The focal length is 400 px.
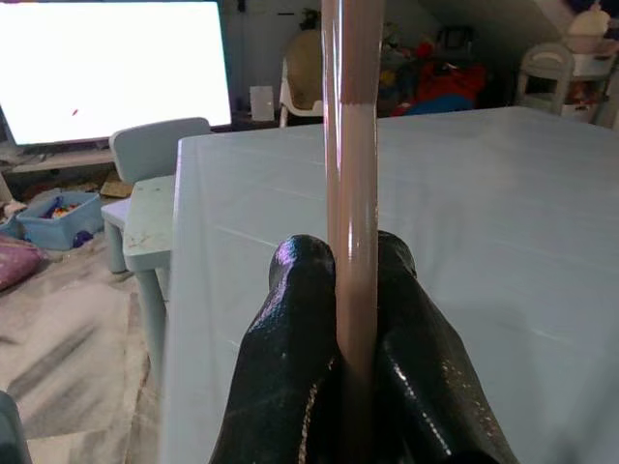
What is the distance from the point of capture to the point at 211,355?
24.1 centimetres

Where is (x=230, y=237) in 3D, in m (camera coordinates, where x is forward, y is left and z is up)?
(0.375, 0.078, -0.006)

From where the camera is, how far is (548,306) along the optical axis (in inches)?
11.00

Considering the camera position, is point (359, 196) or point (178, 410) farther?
point (178, 410)

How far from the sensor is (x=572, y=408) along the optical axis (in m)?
0.20

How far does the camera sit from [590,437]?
0.628 feet

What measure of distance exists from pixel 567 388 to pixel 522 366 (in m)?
0.02

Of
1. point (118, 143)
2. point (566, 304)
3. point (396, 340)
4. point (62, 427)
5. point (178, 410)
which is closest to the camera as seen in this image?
point (396, 340)

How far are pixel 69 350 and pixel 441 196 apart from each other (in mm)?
1187

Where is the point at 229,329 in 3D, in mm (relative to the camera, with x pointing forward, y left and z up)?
(261, 55, -65)

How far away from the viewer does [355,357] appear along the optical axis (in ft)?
0.20

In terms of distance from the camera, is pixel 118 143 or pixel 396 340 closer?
pixel 396 340

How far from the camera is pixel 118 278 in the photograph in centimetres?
146.0

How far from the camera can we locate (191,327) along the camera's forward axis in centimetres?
26.4

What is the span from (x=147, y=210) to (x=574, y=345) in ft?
3.23

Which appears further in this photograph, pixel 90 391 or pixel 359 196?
pixel 90 391

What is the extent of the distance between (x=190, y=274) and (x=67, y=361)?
1059 mm

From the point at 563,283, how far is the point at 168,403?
11.56 inches

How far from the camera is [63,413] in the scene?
978 mm

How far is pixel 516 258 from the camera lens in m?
0.34

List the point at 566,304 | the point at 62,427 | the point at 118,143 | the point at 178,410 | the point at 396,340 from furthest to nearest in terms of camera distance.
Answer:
the point at 118,143, the point at 62,427, the point at 566,304, the point at 178,410, the point at 396,340

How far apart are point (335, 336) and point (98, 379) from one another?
48.34 inches

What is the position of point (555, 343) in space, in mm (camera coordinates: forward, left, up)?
(247, -155, -72)
